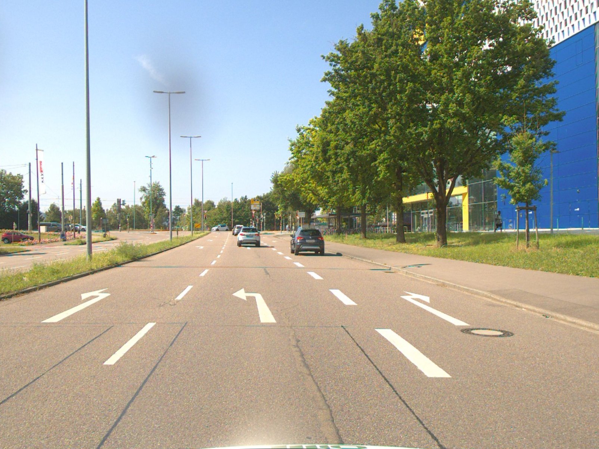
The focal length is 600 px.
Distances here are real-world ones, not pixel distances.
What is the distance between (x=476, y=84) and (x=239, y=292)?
22.0 metres

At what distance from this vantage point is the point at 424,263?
23.4 metres

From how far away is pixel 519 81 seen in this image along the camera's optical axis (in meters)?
30.8

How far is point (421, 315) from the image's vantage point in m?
10.6

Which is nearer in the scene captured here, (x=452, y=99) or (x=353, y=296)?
(x=353, y=296)

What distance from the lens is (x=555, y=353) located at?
24.8ft

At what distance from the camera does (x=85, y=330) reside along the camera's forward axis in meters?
8.59

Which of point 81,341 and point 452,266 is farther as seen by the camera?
point 452,266

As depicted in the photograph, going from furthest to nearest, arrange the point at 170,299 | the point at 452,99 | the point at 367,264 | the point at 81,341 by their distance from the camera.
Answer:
the point at 452,99
the point at 367,264
the point at 170,299
the point at 81,341

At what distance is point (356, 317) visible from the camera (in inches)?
403

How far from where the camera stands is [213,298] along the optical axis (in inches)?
495

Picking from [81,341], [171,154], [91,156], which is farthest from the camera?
[171,154]

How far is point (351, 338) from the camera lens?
27.4ft

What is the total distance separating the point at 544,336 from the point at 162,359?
17.6 ft

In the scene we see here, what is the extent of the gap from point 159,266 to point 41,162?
5662 cm

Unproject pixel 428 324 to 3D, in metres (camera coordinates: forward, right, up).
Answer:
(9.59, 2.03, -1.51)

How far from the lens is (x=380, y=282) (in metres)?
17.0

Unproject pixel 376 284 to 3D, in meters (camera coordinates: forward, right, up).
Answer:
(16.58, 2.11, -1.55)

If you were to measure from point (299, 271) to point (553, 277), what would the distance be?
826 centimetres

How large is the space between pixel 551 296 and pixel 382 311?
161 inches

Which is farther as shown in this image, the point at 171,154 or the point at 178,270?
the point at 171,154

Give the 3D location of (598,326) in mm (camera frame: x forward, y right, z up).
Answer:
(9654, 4723, -1527)

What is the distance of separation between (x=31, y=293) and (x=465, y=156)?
27302mm
